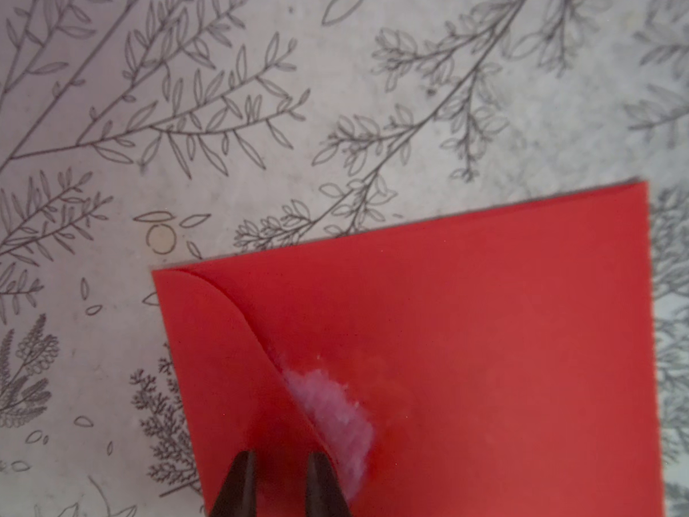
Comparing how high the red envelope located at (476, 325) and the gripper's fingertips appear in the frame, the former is higher.
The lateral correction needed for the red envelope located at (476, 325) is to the right.
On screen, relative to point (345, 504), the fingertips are higher.
